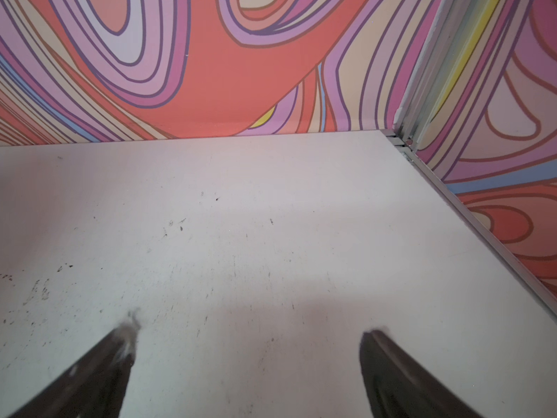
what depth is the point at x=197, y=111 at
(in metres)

0.393 metres

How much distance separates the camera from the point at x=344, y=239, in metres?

0.249 metres

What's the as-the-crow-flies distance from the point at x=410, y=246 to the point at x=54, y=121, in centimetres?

55.5 centimetres

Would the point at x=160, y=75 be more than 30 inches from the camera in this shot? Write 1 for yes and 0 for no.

0

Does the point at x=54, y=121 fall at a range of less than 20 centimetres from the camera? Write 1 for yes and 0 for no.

0

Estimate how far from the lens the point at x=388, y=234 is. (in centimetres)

26.0 centimetres

